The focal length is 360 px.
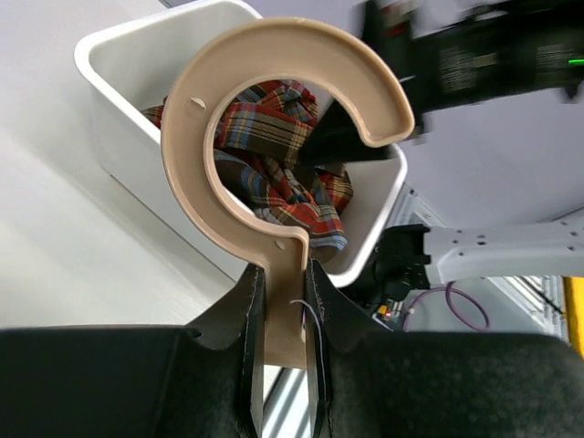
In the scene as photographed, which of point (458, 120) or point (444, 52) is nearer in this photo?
point (444, 52)

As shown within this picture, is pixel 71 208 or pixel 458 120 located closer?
pixel 71 208

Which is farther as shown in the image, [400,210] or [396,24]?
[400,210]

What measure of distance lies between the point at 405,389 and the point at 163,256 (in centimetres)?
44.2

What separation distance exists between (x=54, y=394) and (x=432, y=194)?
804 millimetres

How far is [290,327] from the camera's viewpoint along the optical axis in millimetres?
134

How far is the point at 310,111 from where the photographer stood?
1.501ft

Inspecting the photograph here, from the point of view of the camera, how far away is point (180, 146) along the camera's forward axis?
114mm

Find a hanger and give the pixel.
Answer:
(282, 301)

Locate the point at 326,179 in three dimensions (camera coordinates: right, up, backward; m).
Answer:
(0.046, 0.061, -0.503)

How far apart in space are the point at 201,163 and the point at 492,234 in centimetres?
41.4

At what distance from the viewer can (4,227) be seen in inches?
14.64

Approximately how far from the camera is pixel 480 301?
0.723 meters

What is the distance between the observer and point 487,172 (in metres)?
0.675

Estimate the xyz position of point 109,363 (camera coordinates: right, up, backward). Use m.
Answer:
(-0.017, -0.013, -0.032)

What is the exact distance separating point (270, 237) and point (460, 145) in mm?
651

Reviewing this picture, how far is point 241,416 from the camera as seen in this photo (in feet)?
0.230

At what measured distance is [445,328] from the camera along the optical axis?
24.92 inches
